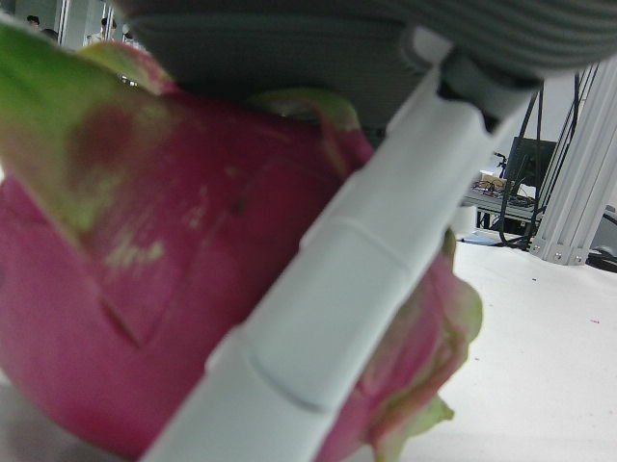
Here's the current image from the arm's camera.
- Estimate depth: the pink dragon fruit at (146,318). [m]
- 0.081 meters
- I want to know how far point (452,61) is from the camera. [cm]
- 6.9 centimeters
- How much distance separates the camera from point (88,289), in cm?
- 8.4 centimeters
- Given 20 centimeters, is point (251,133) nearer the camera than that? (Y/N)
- Y
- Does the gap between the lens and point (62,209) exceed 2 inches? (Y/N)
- Y
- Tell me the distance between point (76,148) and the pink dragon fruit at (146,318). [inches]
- 1.3 inches
